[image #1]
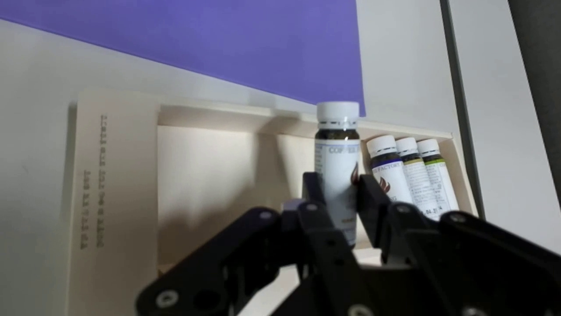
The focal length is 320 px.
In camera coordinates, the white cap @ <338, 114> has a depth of 16 cm.
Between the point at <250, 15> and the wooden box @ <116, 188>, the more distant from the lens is the point at <250, 15>.
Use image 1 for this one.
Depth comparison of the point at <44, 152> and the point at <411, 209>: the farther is the point at <44, 152>.
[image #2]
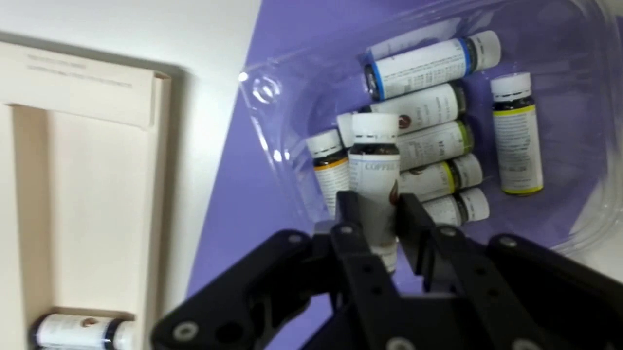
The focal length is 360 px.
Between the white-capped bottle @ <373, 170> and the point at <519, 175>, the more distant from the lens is the point at <519, 175>.
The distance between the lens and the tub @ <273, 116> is 25 cm.
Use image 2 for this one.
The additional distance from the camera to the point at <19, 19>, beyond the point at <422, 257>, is 10 cm.
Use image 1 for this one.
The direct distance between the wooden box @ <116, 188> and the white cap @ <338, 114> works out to 11 cm.
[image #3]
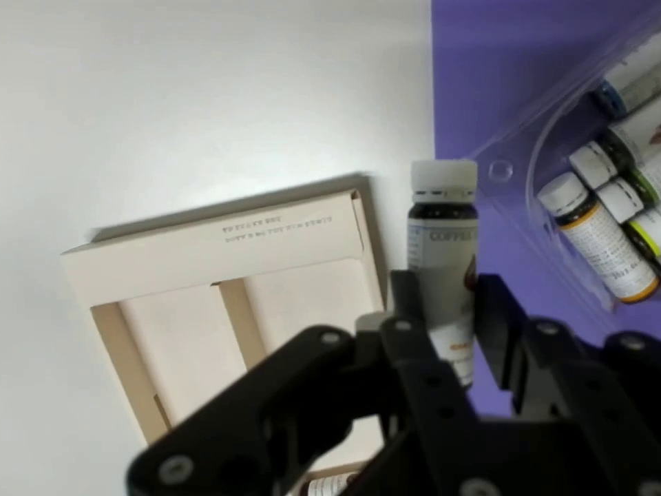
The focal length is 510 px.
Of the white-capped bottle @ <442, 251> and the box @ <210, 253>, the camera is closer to the white-capped bottle.
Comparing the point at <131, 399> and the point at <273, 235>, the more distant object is the point at <131, 399>.
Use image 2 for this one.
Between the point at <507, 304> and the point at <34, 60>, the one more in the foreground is the point at <507, 304>.
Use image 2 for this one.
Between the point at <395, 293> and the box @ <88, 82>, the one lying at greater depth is the box @ <88, 82>.
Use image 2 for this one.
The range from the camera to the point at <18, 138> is 23 cm.
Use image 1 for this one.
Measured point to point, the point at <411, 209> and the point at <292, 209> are 5 cm apart.
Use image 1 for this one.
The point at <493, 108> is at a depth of 39 cm.
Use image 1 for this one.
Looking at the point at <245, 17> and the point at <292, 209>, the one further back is the point at <245, 17>.
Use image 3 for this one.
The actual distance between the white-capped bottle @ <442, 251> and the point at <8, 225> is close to 30 cm.
